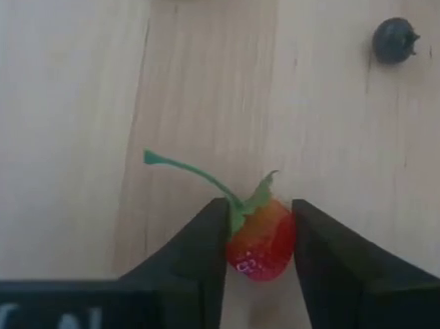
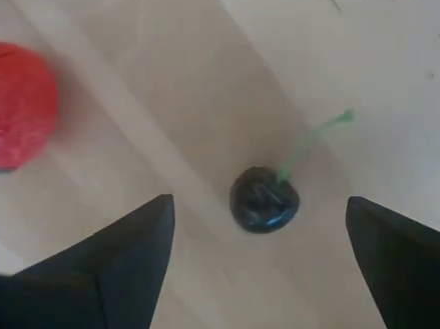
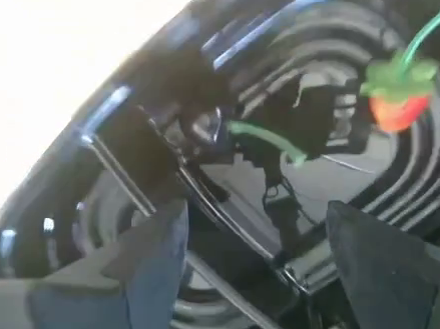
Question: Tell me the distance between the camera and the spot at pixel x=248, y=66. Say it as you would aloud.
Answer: thirteen centimetres

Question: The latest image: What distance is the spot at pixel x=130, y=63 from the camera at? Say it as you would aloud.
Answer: ten centimetres

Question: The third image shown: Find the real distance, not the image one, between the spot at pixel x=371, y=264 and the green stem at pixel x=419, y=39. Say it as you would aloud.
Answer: nine centimetres

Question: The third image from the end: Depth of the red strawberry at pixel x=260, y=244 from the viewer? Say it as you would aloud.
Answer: nine centimetres

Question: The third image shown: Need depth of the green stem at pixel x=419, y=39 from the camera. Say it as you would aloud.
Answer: eleven centimetres

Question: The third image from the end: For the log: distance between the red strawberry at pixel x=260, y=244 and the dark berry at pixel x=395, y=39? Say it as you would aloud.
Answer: eight centimetres

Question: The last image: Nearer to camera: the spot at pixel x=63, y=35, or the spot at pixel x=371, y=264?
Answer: the spot at pixel x=371, y=264

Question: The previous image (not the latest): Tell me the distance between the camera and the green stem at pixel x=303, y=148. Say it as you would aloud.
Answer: twelve centimetres

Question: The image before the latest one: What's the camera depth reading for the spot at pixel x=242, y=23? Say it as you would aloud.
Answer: eleven centimetres

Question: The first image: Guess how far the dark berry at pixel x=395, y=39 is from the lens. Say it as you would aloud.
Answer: eleven centimetres

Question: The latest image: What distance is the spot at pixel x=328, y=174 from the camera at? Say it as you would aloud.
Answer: fifteen centimetres

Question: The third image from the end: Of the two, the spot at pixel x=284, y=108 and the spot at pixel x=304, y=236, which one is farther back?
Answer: the spot at pixel x=284, y=108

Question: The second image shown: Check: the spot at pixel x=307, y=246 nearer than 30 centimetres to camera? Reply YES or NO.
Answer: YES

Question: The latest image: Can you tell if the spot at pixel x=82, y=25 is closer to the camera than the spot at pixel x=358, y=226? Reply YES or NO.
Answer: NO

